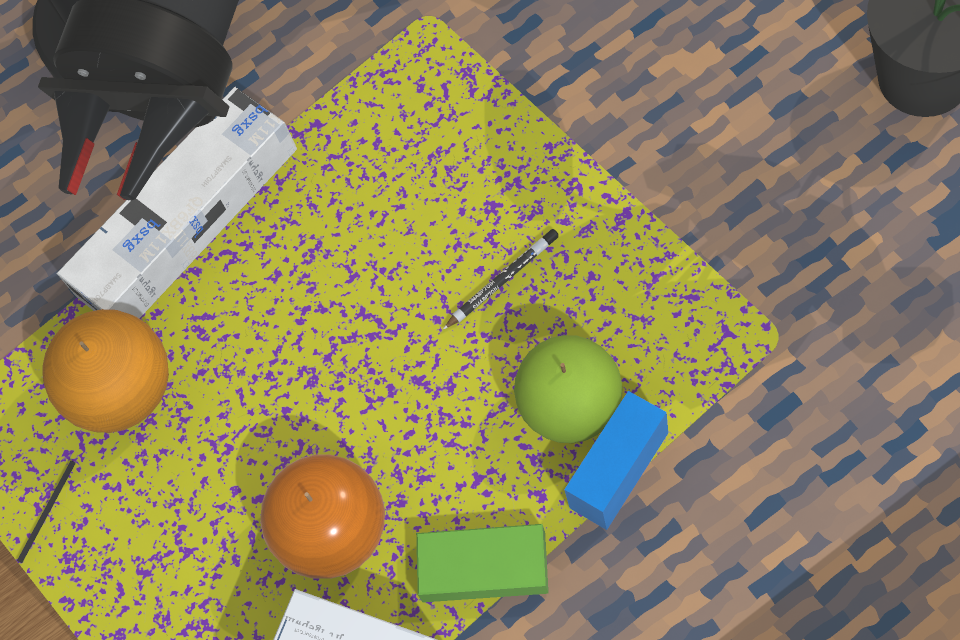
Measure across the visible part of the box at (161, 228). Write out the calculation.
Actual span ≈ 17.6 cm
Edge pixels: (88, 306), (271, 113)
Apparent span = sqrt((271 - 88)^2 + (306 - 113)^2) = 266 px
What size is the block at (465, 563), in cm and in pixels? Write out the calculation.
Actual span ≈ 7.8 cm
Edge pixels: (417, 567), (546, 558)
Apparent span = sqrt((546 - 417)^2 + (567 - 558)^2) = 129 px
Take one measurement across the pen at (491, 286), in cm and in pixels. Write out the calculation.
Actual span ≈ 9.8 cm
Edge pixels: (443, 328), (556, 231)
Apparent span = sqrt((556 - 443)^2 + (328 - 231)^2) = 149 px
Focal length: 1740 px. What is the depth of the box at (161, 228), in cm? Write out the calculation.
Distance = focal length * actual span / apparent span = 1740 * 17.6 / 266 = 115.1 cm
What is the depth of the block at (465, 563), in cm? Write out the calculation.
Distance = focal length * actual span / apparent span = 1740 * 7.8 / 129 = 105.2 cm
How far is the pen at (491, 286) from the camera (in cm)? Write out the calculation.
Distance = focal length * actual span / apparent span = 1740 * 9.8 / 149 = 114.4 cm
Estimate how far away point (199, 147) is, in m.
1.16
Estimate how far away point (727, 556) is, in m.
1.04
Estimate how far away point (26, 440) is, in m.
1.13
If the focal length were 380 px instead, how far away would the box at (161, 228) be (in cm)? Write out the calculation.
Distance = focal length * actual span / apparent span = 380 * 17.6 / 266 = 25.1 cm
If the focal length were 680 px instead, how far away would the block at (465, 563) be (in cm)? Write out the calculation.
Distance = focal length * actual span / apparent span = 680 * 7.8 / 129 = 41.1 cm
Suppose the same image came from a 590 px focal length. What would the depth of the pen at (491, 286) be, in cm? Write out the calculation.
Distance = focal length * actual span / apparent span = 590 * 9.8 / 149 = 38.8 cm
